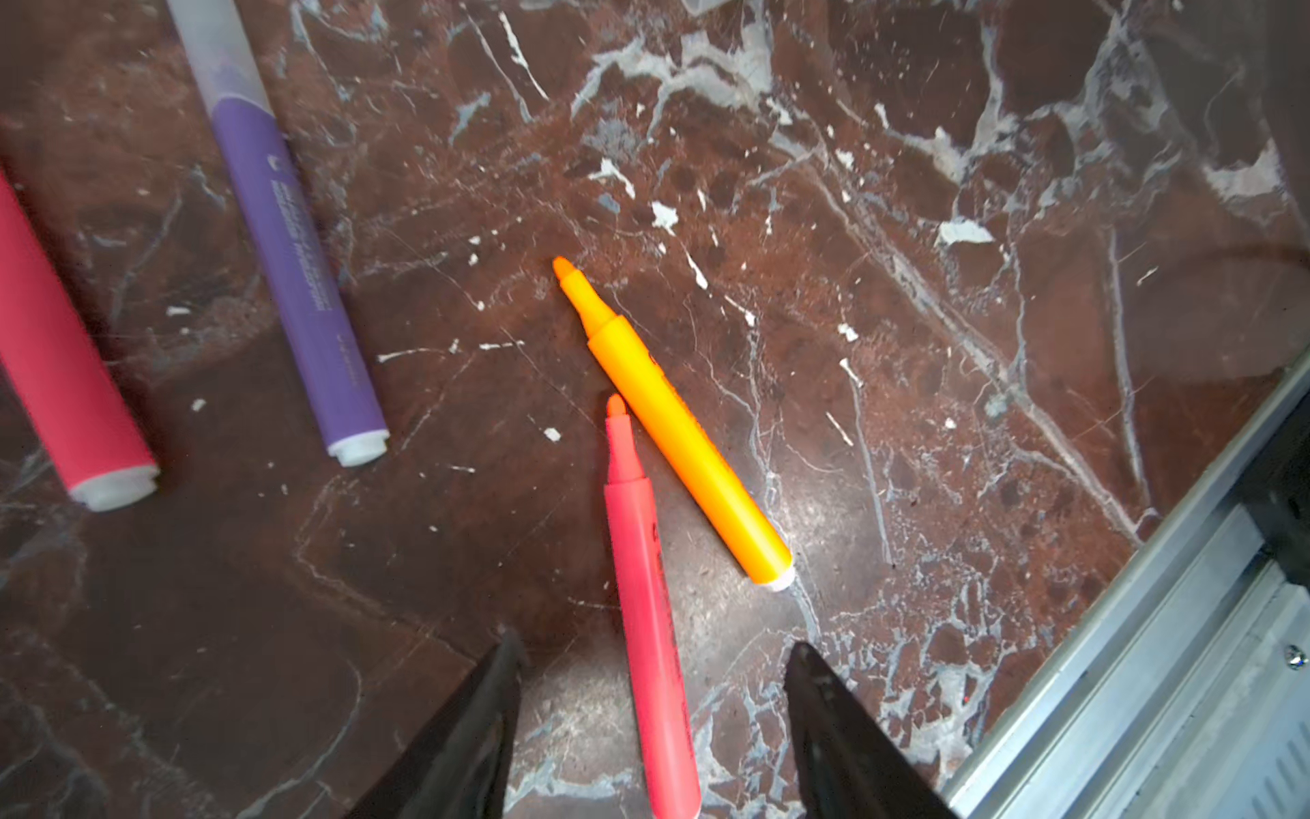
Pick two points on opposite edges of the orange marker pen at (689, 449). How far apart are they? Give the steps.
Actual span ≈ 12.3 cm
Endpoints: (555, 258), (785, 587)
Span in the image = sqrt((785 - 555)^2 + (587 - 258)^2) = 401 px
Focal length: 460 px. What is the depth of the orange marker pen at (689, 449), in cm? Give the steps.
Depth = focal length * actual span / span in the image = 460 * 12.3 / 401 = 14.1 cm
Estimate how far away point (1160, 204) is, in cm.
22.6
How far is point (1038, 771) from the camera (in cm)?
17.6
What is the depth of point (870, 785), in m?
0.061
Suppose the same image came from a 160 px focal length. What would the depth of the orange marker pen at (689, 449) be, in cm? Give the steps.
Depth = focal length * actual span / span in the image = 160 * 12.3 / 401 = 4.9 cm
